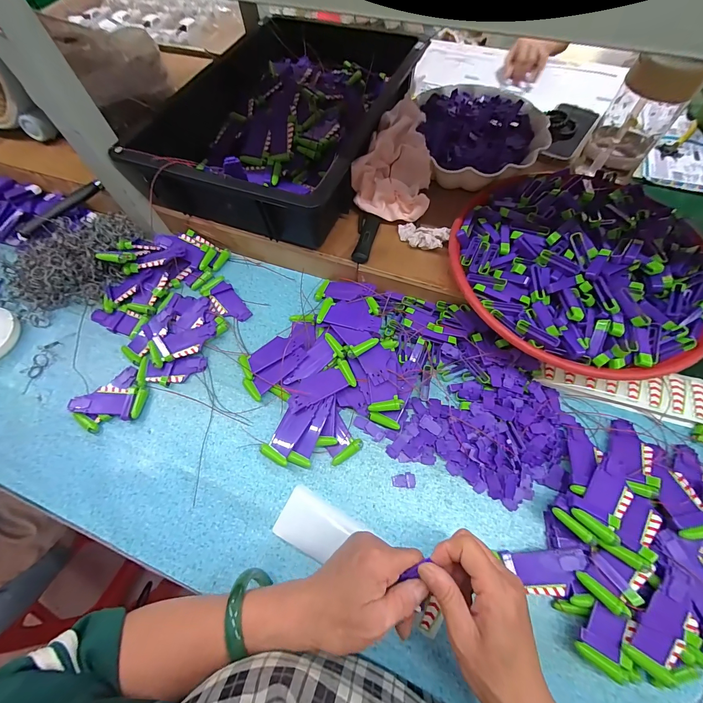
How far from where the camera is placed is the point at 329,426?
0.394 meters

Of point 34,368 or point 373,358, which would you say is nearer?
point 373,358

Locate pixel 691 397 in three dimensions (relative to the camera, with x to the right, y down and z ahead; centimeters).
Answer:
(41.2, 5.5, 38.8)

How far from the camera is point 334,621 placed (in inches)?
9.51

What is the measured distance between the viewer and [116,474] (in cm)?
39.1

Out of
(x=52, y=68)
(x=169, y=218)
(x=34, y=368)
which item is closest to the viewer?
(x=52, y=68)

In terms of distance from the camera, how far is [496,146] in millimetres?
464

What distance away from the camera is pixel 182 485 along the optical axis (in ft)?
1.262

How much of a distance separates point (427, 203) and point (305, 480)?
39.3 cm

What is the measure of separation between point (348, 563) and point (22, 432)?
1.521ft

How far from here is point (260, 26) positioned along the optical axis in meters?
0.577

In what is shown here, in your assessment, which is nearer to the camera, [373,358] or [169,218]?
[373,358]

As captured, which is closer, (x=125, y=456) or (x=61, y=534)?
(x=125, y=456)

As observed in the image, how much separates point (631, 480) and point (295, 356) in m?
0.405

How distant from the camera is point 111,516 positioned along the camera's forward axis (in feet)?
1.227

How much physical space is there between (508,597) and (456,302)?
31.5 cm

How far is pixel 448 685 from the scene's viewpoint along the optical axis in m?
0.301

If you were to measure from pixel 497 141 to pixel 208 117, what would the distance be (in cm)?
48.0

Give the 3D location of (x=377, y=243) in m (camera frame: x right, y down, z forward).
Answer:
(0.037, -0.154, 0.457)

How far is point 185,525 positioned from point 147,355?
0.757 feet

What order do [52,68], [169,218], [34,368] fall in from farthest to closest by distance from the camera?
[169,218] > [34,368] > [52,68]

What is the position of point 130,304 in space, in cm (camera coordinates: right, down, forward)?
(-33.1, -7.1, 48.0)

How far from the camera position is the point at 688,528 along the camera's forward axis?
12.22 inches
